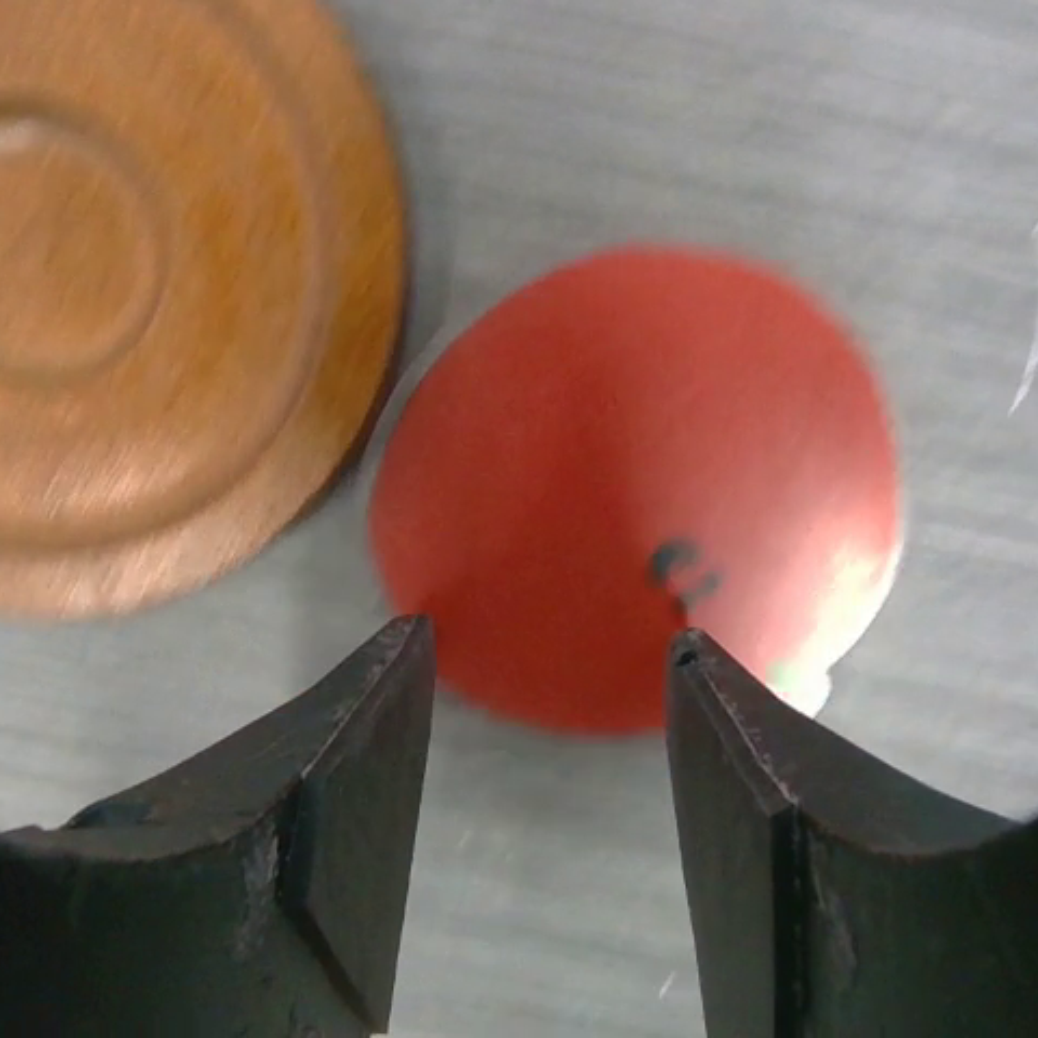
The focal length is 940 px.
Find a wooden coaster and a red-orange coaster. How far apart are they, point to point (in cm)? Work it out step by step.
Wooden coaster: pixel (31, 215), depth ≈ 13.4 cm
Red-orange coaster: pixel (634, 491), depth ≈ 14.6 cm
Gap across the image ≈ 9.6 cm
Depth gap = 14.6 - 13.4 = 1.2 cm
Total distance = √(gap across the image² + depth gap²) = √(9.6² + 1.2²) = 9.7 cm
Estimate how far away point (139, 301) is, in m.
0.136
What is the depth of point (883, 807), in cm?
7.6
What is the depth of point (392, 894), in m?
0.108
